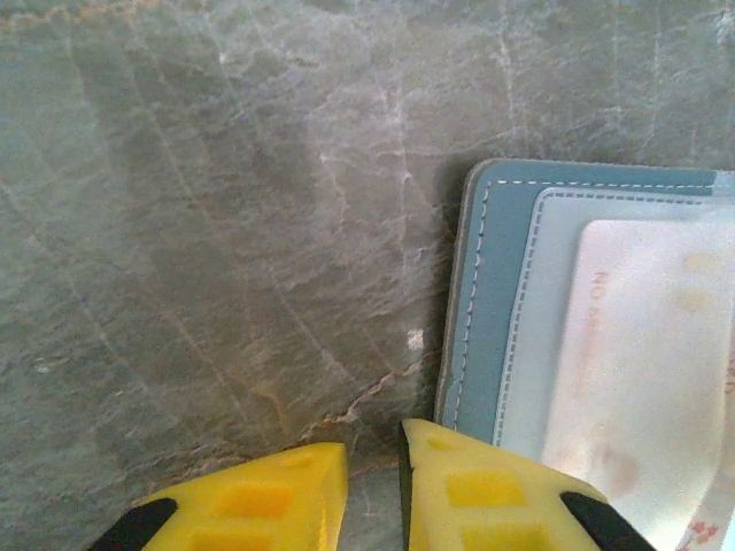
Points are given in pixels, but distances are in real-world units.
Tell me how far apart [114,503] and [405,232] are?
2.82 inches

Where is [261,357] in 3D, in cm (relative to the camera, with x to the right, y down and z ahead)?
(-1.8, 1.5, 8.1)

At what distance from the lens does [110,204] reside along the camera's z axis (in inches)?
2.62

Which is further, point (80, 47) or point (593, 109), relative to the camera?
point (593, 109)

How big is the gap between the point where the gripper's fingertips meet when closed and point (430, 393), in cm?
1.7

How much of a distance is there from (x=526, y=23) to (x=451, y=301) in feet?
0.166

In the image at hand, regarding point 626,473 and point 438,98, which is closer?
point 438,98

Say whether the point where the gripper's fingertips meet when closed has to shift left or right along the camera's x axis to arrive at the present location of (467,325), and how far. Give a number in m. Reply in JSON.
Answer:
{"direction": "right", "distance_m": 0.019}

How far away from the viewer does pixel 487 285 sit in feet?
0.279

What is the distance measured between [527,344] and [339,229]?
0.045m

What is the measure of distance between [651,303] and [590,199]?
0.097 feet

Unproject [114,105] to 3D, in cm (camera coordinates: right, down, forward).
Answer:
(-3.5, -2.4, 6.3)

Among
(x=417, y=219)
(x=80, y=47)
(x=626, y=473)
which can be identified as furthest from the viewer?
(x=626, y=473)

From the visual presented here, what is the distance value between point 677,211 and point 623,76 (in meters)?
0.031

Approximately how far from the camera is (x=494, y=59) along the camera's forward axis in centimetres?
7.8

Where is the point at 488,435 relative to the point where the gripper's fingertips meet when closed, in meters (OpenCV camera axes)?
(0.026, -0.001, 0.002)

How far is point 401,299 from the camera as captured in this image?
8.6 centimetres

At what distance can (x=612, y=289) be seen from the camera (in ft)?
0.306

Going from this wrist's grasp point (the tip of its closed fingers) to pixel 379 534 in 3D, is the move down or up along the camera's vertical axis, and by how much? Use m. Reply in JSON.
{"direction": "down", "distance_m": 0.024}

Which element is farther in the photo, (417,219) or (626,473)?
(626,473)

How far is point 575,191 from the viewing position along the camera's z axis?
0.086 m

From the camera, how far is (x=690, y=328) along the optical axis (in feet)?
0.334

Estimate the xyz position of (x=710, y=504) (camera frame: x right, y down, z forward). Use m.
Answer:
(0.092, 0.060, 0.118)

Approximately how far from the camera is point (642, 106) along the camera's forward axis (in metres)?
0.090

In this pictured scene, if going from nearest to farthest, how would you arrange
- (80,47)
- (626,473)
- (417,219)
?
(80,47), (417,219), (626,473)

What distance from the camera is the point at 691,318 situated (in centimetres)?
10.1

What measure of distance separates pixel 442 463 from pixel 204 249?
5.1 centimetres
